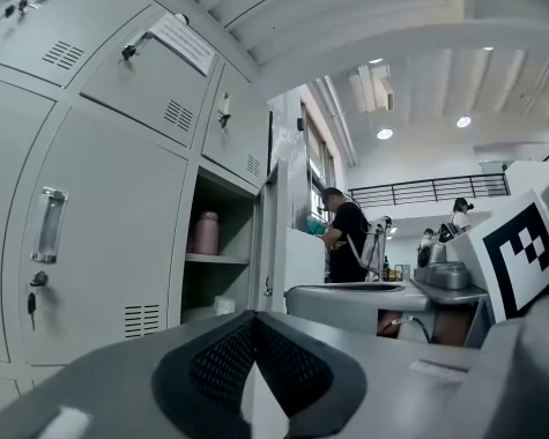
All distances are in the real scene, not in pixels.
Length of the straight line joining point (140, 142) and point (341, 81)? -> ~5.157m
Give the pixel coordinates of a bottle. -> (206, 232)
